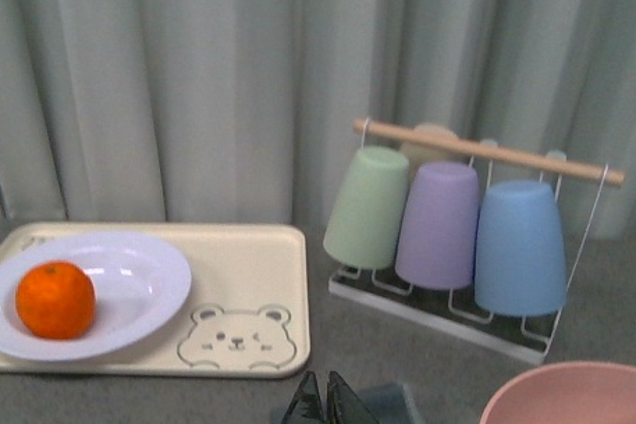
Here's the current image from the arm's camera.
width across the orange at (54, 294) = 73 millimetres
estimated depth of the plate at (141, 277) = 659 millimetres
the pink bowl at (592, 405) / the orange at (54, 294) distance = 456 millimetres
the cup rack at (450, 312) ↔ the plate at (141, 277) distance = 352 millimetres
